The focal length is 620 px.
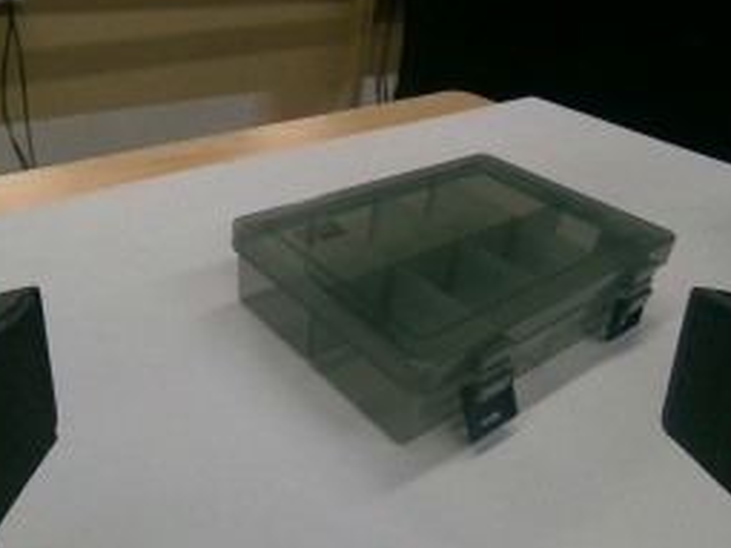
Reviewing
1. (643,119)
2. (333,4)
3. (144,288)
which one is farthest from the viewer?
(333,4)

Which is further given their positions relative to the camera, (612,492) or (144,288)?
(144,288)

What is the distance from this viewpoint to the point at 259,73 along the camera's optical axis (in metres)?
1.78

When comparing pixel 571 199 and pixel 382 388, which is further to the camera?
pixel 571 199

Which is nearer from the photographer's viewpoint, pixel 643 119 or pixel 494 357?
pixel 494 357

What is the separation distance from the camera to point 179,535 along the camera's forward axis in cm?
20.7

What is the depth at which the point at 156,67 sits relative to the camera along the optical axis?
1.58 meters

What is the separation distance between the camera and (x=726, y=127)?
3.444 ft

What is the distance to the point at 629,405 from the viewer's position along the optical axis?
30.1cm

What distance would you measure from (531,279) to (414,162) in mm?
252

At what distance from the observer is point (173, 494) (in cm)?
22.1

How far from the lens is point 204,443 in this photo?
24.4 cm

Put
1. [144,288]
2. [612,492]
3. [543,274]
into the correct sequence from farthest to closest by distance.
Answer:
[144,288] > [543,274] > [612,492]

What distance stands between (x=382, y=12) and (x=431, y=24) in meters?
0.41

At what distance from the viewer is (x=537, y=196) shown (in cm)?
38.7

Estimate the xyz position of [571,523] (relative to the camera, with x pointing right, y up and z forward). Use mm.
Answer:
(77, -94, 239)

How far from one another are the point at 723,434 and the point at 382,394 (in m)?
0.17

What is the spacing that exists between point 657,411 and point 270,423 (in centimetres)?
17.8

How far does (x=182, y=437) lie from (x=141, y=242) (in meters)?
0.16

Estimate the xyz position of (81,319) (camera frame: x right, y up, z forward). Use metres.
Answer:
(-0.143, -0.023, 0.298)

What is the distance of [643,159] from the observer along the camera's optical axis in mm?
593

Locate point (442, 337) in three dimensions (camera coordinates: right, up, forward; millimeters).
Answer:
(30, -25, 252)

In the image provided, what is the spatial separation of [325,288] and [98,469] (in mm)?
117
